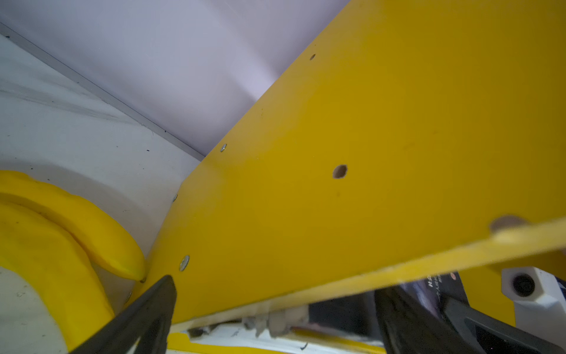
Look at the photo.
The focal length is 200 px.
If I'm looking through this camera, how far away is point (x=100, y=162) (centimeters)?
26.0 cm or so.

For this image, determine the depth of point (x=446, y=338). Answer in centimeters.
6.2 cm or so.

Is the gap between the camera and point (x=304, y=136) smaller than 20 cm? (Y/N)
Y

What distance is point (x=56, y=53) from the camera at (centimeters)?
It's 29.1 cm away.

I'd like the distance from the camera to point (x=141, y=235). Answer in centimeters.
25.5 cm or so.

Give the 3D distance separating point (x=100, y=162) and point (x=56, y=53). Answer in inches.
About 7.1 in, straight-line.

